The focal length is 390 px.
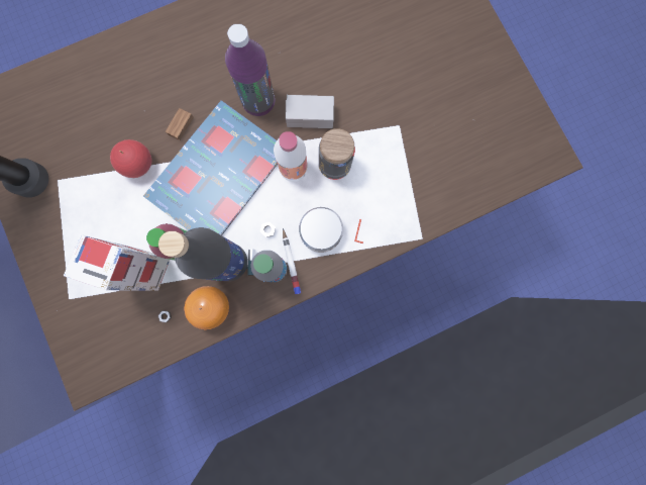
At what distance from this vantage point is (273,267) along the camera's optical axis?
63.5 cm

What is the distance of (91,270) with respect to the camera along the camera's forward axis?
0.571 meters

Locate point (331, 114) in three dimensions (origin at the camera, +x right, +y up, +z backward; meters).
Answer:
(0.017, 0.248, -0.763)

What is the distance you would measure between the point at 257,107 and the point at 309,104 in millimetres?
100

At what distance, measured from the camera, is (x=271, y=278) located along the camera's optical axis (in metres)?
0.653

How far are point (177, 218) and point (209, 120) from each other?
20.6cm

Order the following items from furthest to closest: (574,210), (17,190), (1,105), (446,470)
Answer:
(574,210), (1,105), (17,190), (446,470)

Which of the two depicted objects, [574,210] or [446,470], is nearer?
[446,470]

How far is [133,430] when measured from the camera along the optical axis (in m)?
1.307

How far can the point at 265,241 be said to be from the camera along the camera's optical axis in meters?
0.771

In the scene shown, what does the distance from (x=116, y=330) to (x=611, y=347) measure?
903 millimetres

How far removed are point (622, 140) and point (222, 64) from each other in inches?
57.66

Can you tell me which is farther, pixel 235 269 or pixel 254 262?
pixel 235 269

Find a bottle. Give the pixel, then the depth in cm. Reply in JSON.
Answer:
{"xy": [291, 157], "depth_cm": 67.0}

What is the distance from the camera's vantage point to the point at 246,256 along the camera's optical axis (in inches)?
30.09

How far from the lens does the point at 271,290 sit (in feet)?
2.493

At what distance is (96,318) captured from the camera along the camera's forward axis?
2.456ft

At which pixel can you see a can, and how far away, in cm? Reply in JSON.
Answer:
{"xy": [321, 229], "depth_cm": 74.0}

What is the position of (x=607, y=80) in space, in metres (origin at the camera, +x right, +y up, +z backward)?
(1.073, 0.612, -1.484)
